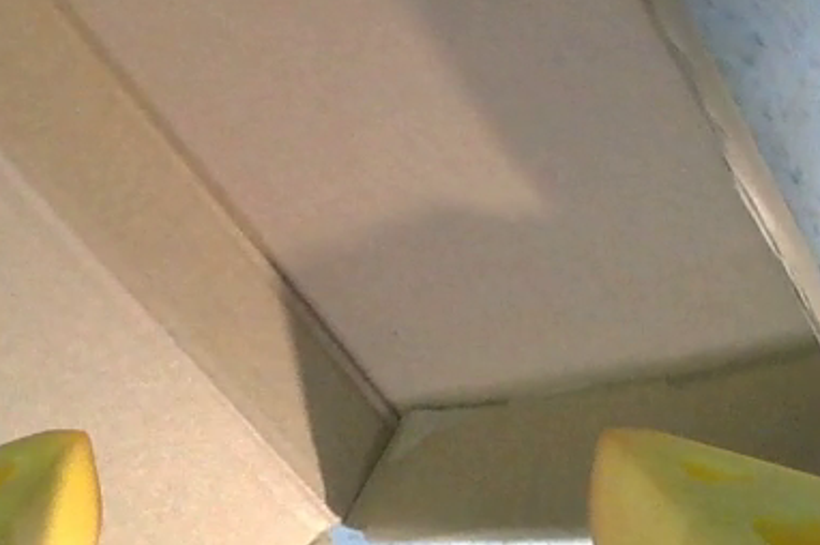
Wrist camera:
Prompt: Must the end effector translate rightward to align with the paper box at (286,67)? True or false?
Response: false

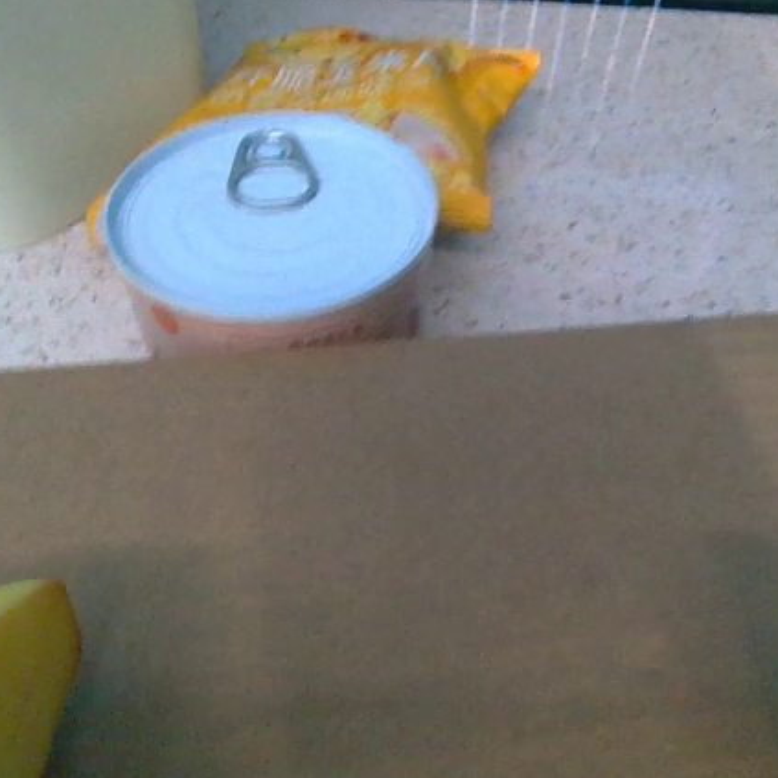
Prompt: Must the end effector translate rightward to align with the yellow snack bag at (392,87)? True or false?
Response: false

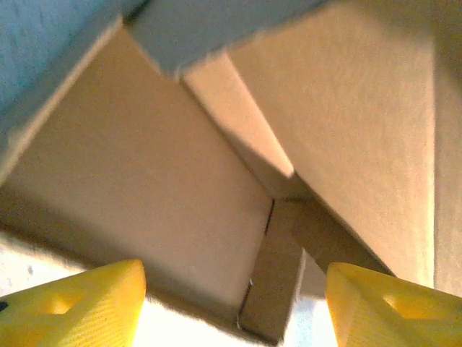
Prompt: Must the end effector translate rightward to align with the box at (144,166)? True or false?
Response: false

